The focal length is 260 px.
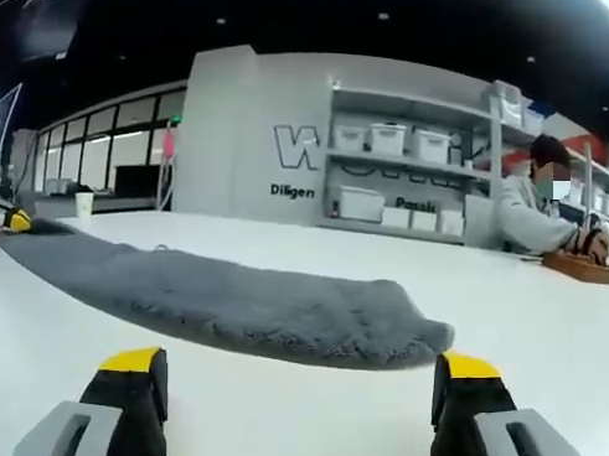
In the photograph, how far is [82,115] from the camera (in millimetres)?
3508

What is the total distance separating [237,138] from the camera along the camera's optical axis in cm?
264.9

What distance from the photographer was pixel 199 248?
17.91 inches

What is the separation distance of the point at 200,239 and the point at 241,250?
0.123 meters

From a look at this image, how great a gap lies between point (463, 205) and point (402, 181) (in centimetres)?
68.4

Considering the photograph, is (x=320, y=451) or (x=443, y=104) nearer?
(x=320, y=451)

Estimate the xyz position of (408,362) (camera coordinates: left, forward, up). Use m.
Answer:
(-0.077, 0.163, -0.097)

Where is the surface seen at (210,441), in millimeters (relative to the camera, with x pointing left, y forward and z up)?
(42, 83, -97)

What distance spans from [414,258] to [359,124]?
7.362 ft

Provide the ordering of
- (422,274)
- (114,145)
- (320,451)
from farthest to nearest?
(114,145)
(422,274)
(320,451)

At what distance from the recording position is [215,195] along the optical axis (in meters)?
2.672

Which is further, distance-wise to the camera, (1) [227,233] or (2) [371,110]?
(2) [371,110]

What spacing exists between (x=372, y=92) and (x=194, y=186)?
2.039 meters

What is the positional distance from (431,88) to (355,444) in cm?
313.2

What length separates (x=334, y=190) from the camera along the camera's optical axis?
2605 millimetres

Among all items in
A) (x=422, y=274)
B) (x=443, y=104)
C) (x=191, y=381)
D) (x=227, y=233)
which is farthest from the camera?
(x=443, y=104)

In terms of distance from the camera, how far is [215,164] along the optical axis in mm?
2634

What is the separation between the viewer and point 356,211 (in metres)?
2.235

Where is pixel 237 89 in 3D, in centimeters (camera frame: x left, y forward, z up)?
(71.0, 250.2, 151.2)

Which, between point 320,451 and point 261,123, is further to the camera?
point 261,123

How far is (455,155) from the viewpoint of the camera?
2424 mm

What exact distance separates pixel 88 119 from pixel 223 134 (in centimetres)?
366.9

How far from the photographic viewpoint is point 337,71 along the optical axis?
8.198ft
